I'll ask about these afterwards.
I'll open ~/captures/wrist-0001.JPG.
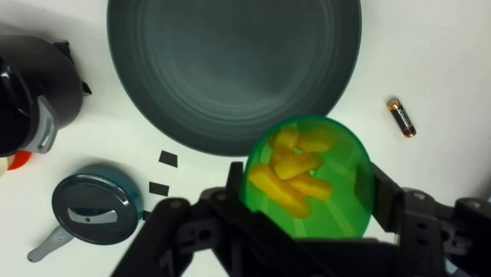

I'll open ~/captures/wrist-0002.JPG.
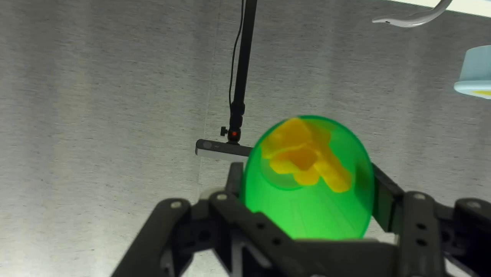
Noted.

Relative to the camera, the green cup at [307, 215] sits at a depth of 6.1 inches.
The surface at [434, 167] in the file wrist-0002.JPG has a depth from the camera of 41.3 inches.
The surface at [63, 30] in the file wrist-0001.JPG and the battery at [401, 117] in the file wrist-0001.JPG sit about 15.4 inches from each other.
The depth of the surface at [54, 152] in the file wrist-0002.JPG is 45.5 inches.
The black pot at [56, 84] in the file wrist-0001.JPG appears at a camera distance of 11.1 inches.
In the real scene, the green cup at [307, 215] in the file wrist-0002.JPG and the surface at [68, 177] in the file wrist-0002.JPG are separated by 50.0 inches, point to point.
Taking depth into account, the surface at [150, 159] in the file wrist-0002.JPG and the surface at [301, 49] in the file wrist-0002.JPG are 28.3 inches apart.
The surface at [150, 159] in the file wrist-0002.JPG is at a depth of 44.1 inches.
